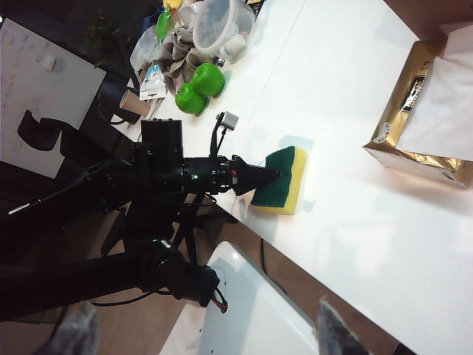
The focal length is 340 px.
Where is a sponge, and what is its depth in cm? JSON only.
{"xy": [281, 180], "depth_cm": 52.3}
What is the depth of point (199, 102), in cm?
90.8
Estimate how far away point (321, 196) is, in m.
0.483
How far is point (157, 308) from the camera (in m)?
2.396
